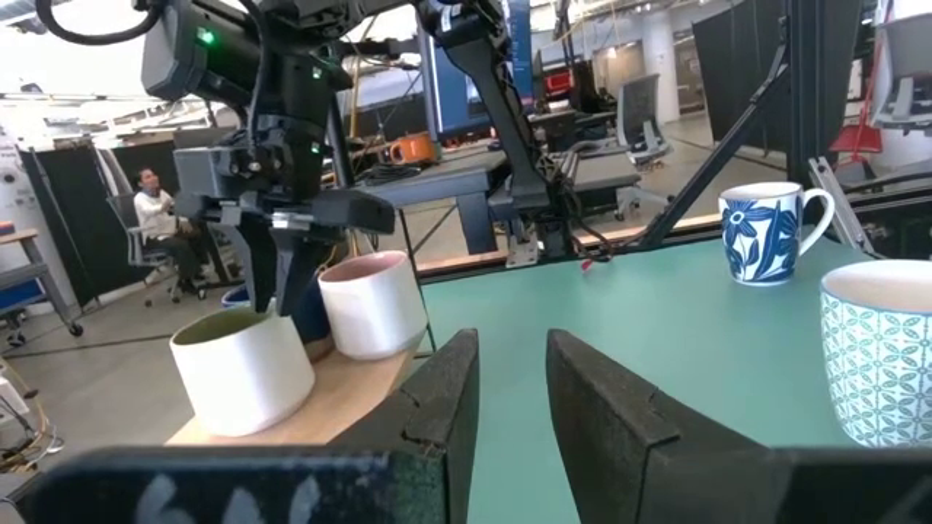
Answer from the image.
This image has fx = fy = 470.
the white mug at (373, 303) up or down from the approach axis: down
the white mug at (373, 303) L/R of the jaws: left
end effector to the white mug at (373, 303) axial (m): 0.32
